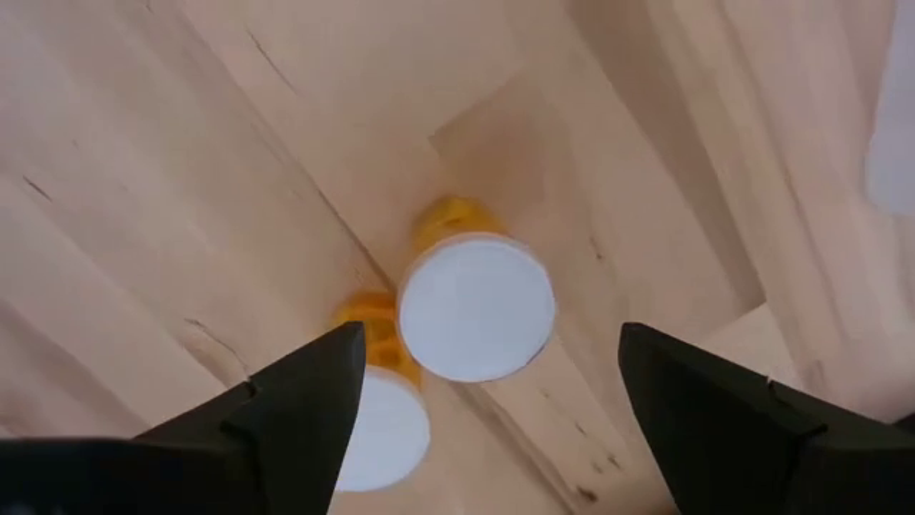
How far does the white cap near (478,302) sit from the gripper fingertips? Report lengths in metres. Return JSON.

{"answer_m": 0.022}

